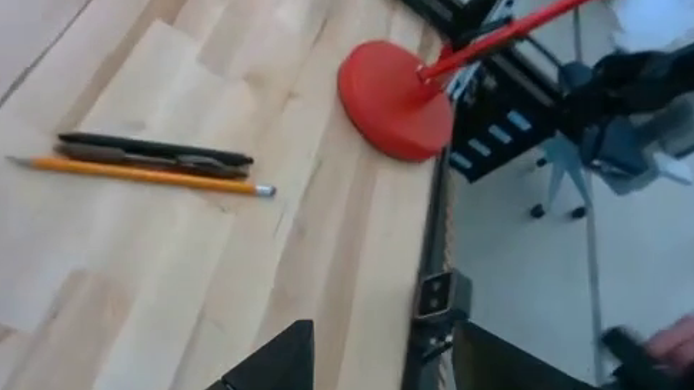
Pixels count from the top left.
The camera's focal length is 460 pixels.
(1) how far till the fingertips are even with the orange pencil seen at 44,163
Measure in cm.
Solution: 21.8 cm.
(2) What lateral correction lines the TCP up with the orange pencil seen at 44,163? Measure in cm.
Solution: Left 21.3 cm.
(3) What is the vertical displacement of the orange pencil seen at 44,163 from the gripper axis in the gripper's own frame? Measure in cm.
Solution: Up 1.1 cm.
